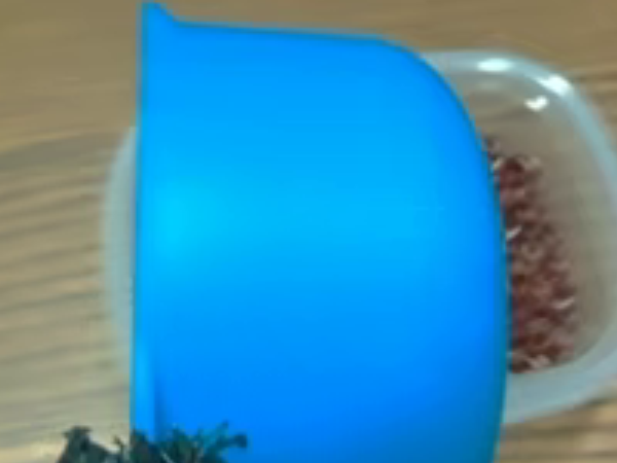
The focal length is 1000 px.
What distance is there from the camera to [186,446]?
9.1 cm

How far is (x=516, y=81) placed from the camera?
0.332 metres

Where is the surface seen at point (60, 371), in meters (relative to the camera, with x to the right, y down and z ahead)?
(-0.089, 0.050, 0.353)

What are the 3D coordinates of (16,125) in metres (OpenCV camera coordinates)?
(-0.117, -0.042, 0.390)

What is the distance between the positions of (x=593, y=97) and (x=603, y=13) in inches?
1.62

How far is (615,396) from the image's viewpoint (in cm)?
36.5

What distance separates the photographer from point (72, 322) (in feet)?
1.183

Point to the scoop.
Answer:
(300,310)

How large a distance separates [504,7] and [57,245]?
0.686ft

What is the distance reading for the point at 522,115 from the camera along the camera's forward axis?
0.340 metres

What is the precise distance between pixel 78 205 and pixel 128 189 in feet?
0.268

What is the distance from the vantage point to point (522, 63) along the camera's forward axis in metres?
0.331

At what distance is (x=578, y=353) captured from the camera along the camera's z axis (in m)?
0.314

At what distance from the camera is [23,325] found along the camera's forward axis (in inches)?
14.13
